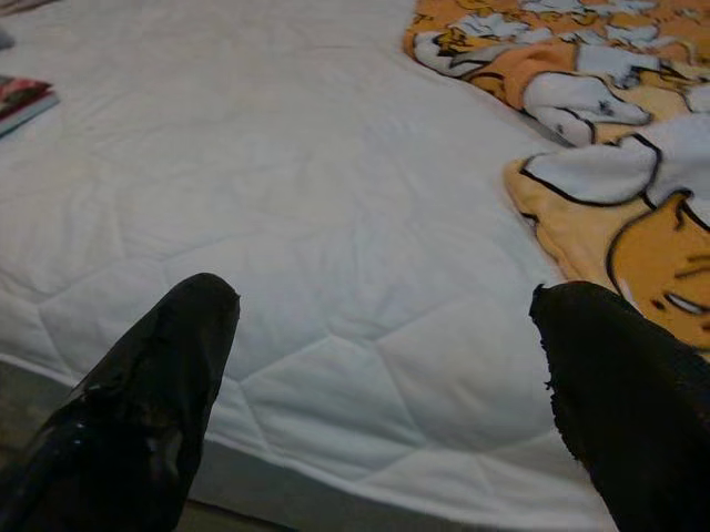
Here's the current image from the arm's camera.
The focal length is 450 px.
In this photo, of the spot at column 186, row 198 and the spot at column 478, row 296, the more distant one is the spot at column 186, row 198.
